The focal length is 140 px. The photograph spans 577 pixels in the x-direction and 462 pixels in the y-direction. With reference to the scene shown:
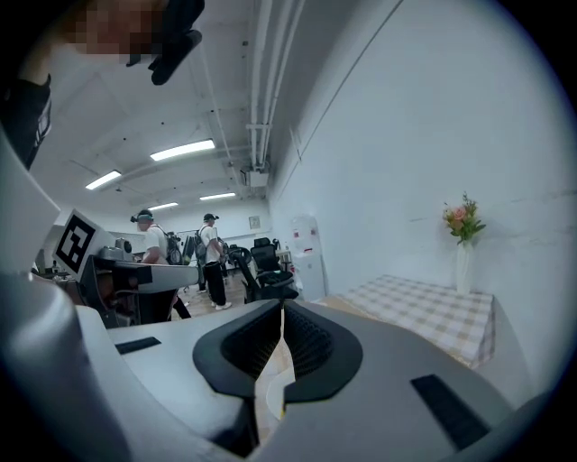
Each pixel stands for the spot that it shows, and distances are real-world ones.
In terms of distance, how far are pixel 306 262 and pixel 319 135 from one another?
54.15 inches

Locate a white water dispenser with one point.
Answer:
(306,256)

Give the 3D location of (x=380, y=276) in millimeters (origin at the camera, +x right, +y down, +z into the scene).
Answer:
(561, 270, 682)

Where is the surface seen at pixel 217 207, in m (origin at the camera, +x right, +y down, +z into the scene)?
(-2.363, -0.793, 4.370)

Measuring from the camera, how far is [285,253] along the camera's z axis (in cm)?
311.9

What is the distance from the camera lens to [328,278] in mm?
1493

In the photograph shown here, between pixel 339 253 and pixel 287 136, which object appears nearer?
pixel 339 253

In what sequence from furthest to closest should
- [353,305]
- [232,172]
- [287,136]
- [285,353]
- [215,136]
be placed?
[232,172], [215,136], [287,136], [353,305], [285,353]

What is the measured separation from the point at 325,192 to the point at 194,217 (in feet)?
15.125

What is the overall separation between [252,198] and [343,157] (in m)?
4.108

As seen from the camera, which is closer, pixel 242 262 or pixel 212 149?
pixel 242 262

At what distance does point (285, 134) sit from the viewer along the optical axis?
83.23 inches

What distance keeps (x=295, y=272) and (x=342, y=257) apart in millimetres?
746

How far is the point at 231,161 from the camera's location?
2642mm

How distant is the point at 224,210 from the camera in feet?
14.512

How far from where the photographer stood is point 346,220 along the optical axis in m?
1.052

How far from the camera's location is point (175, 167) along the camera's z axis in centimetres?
268.8

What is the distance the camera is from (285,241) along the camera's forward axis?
136.07 inches
